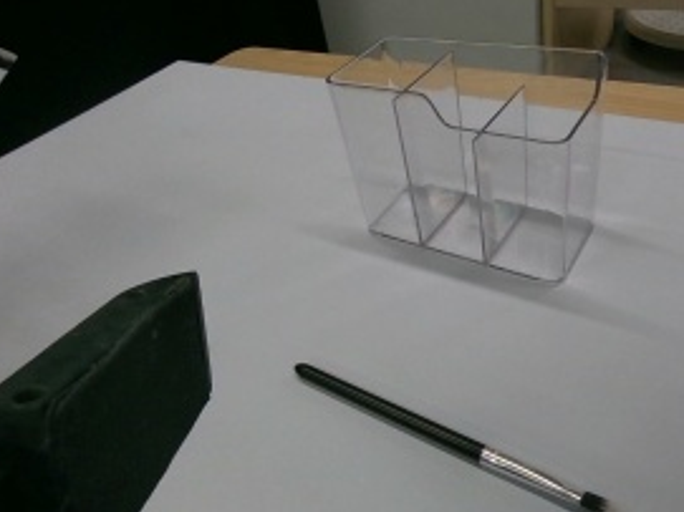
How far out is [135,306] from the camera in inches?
3.11

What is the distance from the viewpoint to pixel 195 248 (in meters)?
0.378

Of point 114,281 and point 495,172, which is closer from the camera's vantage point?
point 495,172

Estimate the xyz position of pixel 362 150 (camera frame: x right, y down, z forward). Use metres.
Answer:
(0.012, -0.057, 0.298)

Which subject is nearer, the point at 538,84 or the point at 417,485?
the point at 417,485

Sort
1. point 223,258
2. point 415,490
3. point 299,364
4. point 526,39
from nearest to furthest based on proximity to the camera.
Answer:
point 415,490 → point 299,364 → point 223,258 → point 526,39

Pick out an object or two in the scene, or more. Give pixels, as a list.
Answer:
- clear plastic organizer (473, 157)

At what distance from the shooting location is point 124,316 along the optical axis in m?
0.077

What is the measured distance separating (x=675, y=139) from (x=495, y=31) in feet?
4.124

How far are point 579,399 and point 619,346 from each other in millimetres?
35

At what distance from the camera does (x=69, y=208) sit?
0.460 m

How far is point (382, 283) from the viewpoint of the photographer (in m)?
0.307

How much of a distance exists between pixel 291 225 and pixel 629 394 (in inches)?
9.11

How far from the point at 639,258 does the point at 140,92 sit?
1.814 feet

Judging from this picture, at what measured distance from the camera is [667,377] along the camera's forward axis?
0.718ft

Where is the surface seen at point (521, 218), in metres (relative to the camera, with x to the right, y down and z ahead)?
(0.087, -0.018, 0.258)

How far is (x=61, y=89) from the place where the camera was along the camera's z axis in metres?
1.353

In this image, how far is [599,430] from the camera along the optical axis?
210mm
